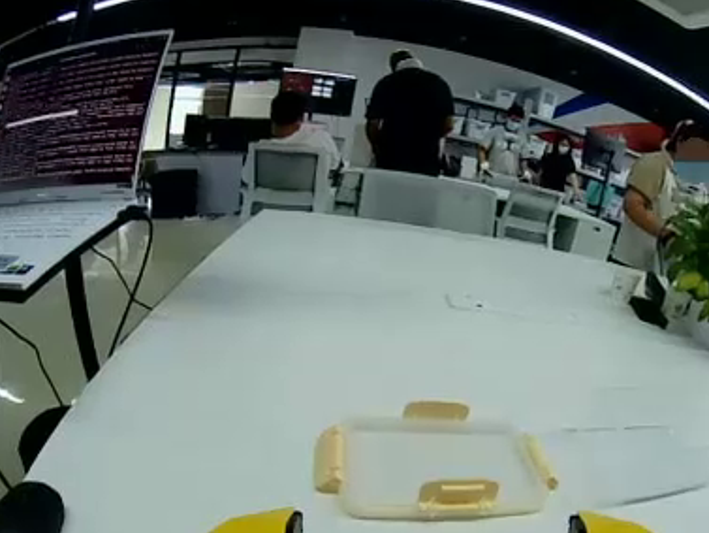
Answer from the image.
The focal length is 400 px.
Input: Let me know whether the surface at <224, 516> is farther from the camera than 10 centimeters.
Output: Yes.
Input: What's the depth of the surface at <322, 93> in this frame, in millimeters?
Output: Roughly 3232 millimeters.
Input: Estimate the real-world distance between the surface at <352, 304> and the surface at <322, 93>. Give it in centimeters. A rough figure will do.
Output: Roughly 308 centimeters.
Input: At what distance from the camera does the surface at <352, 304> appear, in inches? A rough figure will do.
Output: Roughly 24 inches.
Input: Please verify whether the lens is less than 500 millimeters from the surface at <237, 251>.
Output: No.
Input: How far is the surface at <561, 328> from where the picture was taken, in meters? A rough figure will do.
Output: Roughly 0.60 meters.
